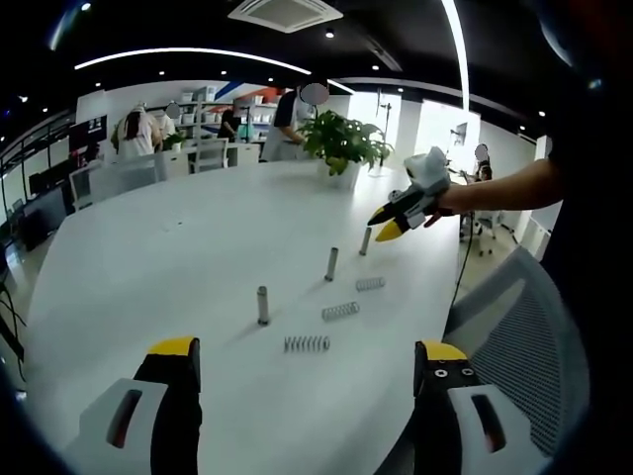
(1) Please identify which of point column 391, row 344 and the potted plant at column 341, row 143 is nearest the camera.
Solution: Closer: point column 391, row 344
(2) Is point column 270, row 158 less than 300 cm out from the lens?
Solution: Yes.
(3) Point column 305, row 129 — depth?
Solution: 79.7 cm or so.
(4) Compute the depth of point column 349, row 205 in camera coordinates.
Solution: It's roughly 66.7 cm from the lens.
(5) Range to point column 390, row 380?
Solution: The depth is 18.7 cm.
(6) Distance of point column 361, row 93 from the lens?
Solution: It's about 415.8 cm away.
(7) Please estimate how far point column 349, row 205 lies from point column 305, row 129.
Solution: About 41.6 cm.
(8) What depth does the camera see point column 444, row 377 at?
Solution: Maybe 6.1 cm.
